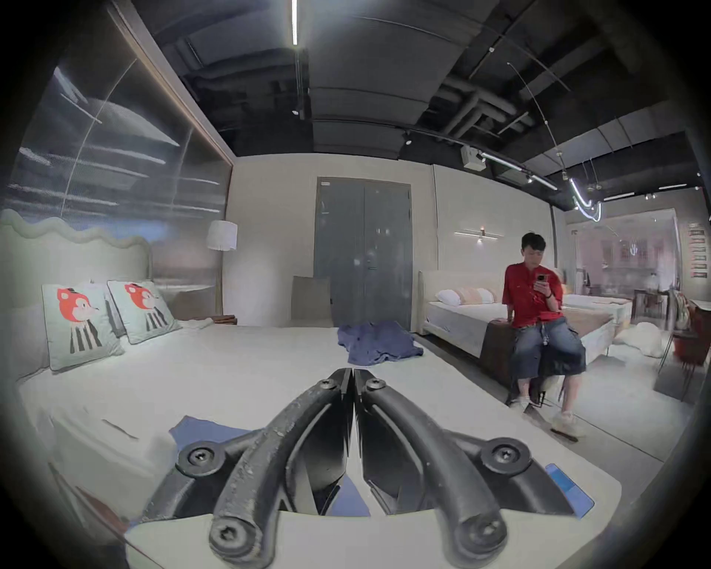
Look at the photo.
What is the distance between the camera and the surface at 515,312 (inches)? around 50.4 in
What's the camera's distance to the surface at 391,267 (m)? around 3.057 m
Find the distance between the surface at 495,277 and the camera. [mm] around 3053 mm
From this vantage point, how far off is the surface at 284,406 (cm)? around 45.6 cm
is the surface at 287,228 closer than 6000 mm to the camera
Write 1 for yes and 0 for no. 1
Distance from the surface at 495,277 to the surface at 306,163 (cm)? around 356.8 cm
